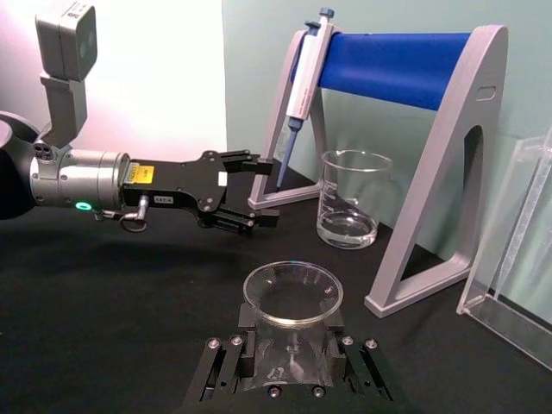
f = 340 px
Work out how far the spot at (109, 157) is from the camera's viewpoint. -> 312mm
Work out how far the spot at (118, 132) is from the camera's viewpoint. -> 961mm
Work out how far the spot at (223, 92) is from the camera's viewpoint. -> 1022mm
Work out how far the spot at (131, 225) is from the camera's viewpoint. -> 483mm
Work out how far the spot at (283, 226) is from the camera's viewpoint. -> 519mm
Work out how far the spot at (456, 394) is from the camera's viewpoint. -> 274mm
